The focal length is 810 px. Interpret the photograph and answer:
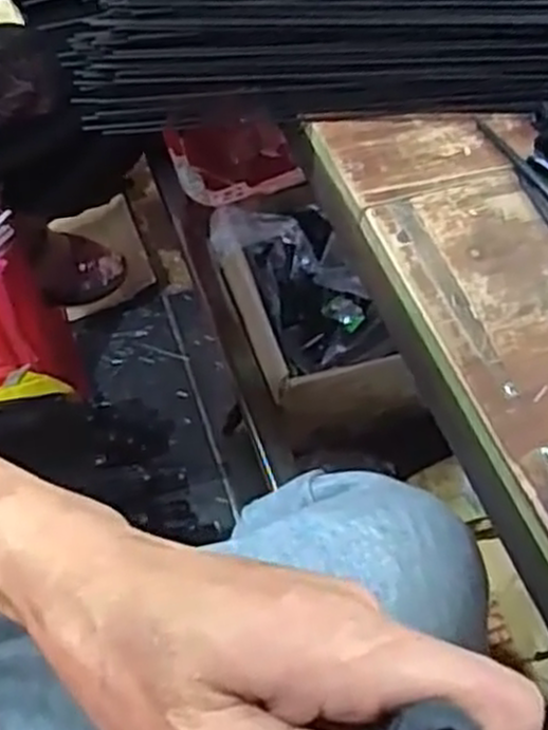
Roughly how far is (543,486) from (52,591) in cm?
23.9

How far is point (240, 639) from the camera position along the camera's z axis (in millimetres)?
205

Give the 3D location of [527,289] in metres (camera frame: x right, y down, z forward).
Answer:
(0.138, -0.044, 0.445)

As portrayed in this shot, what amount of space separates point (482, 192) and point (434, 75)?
8.9 cm

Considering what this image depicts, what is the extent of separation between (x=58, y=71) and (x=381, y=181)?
40.9 cm

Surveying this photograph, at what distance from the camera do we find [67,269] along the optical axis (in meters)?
1.095

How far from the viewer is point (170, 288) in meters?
1.294

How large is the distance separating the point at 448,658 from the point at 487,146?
1.240ft

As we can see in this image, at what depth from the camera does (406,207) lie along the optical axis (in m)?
0.468

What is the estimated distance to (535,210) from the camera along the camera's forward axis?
473mm

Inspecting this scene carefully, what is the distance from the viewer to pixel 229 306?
109.9 cm

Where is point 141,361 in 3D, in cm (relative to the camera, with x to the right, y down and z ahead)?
(-20.6, -1.5, 126.0)

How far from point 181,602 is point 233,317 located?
883mm

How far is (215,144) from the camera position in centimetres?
126.6

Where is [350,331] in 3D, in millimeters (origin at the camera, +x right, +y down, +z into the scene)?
(98, -52, 1052)

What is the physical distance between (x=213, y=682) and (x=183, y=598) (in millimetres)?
21

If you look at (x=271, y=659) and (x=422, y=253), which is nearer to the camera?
(x=271, y=659)

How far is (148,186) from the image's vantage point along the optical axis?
4.553 feet

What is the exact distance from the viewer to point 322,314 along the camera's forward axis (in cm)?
105.8
